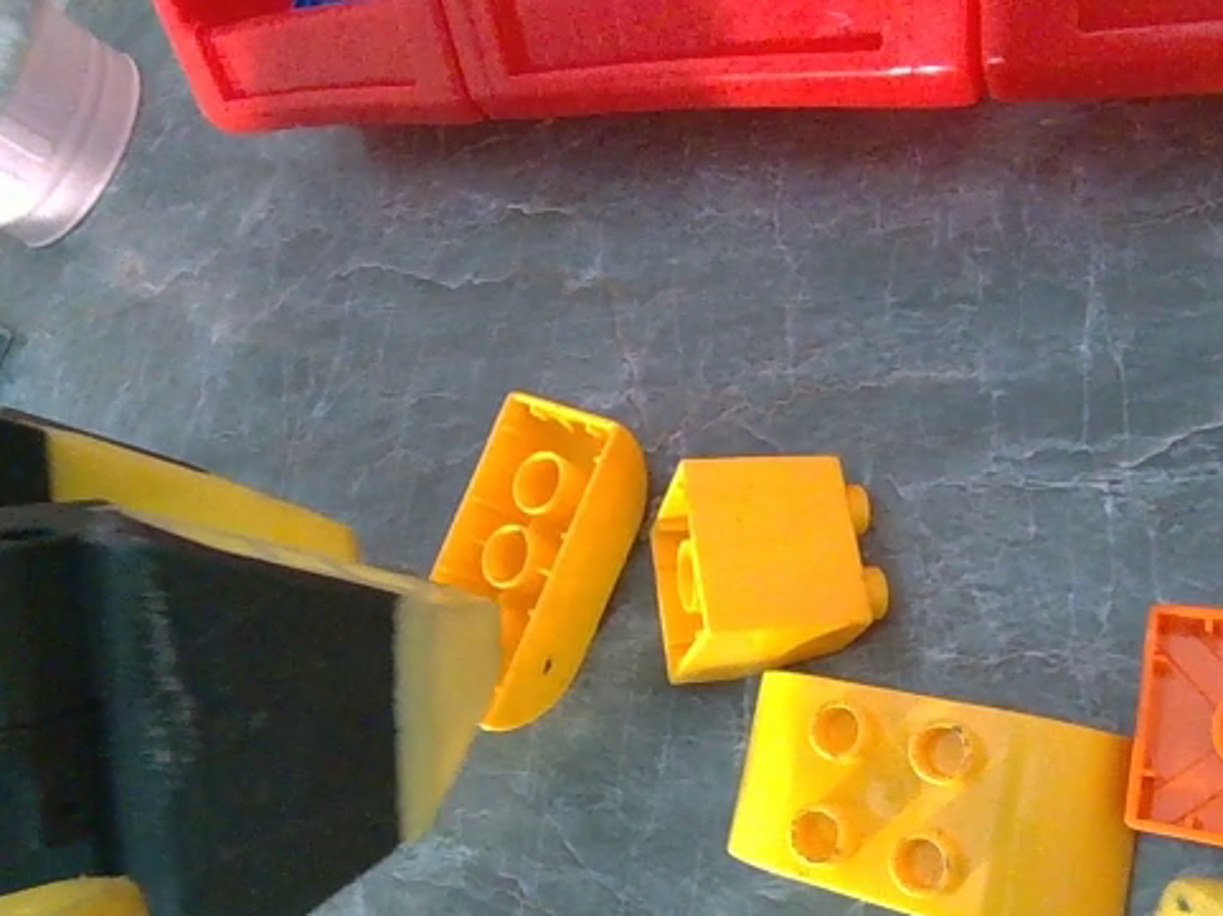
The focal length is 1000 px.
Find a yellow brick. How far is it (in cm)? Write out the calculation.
Position in the image: (955, 815)
Edges: (745, 773), (1130, 853)
Apparent size = √((1130 − 745)² + (853 − 773)²) = 393 px
Real size ≈ 5.9 cm
Depth = focal length × real size ÷ apparent size = 1000 × 5.9 ÷ 393 = 15.0 cm
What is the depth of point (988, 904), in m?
0.138
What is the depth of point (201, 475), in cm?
19.3
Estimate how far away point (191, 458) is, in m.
0.311
